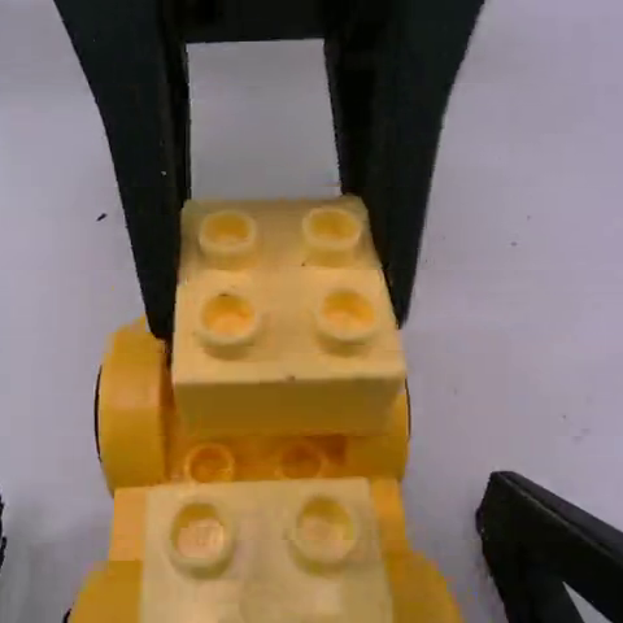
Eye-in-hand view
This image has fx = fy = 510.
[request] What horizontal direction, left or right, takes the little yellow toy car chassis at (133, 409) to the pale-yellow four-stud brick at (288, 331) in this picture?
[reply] Right.
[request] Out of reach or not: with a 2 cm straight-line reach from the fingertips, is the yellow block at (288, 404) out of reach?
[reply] Yes.
